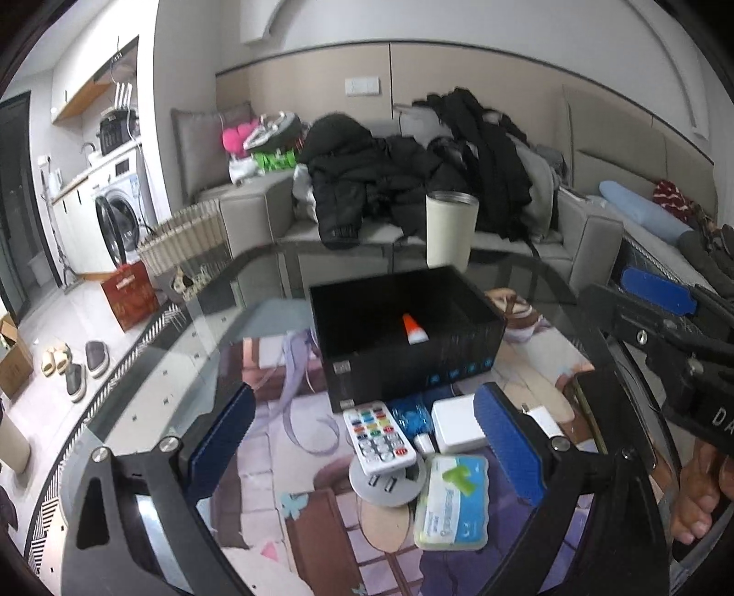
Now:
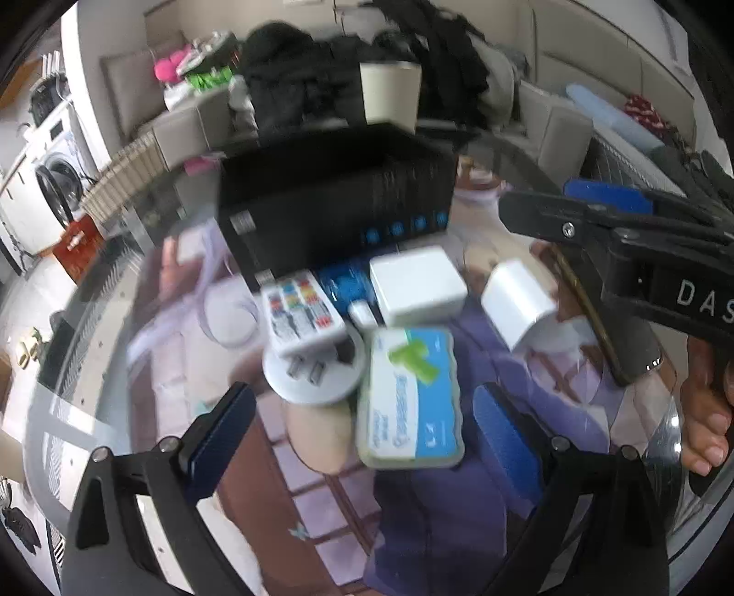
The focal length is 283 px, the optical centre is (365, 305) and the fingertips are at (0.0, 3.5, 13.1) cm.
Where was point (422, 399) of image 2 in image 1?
[462, 505]
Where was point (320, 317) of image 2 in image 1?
[398, 448]
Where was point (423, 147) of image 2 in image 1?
[479, 300]
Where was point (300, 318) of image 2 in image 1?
[382, 446]
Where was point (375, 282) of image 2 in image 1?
[436, 420]
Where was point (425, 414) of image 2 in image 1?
[464, 515]
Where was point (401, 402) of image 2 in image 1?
[448, 507]
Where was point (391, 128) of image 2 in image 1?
[453, 273]
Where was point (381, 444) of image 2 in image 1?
[432, 534]
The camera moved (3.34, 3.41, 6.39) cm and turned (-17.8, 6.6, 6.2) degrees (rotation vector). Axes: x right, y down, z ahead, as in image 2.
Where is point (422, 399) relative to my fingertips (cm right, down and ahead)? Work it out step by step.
Same point in image 1: (462, 505)
Lens distortion: too large to triangulate
Estimated depth: about 13.8 cm
Right of the camera: about 3.0 cm
Down from the camera: about 4.8 cm
Offset = (right, down, depth) - fingertips = (3.0, 4.8, 13.8) - (0.0, 3.5, 13.1) = (3.0, 1.3, 0.7) cm
Between the fingers? maybe
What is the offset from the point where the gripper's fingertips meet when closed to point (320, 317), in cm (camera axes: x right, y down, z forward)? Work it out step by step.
Same point in image 1: (398, 448)
Lens distortion: too large to triangulate
Estimated depth: about 15.4 cm
Right of the camera = (x - centre x) * depth / focal length = (320 - 365) * 15.4 / 283 = -2.4 cm
Down from the camera = (y - centre y) * depth / focal length = (317 - 305) * 15.4 / 283 = 0.7 cm
Offset = (right, down, depth) - fingertips = (-2.4, 0.7, 15.4) - (0.0, 3.5, 13.1) = (-2.4, -2.8, 2.3) cm
Between the fingers? no
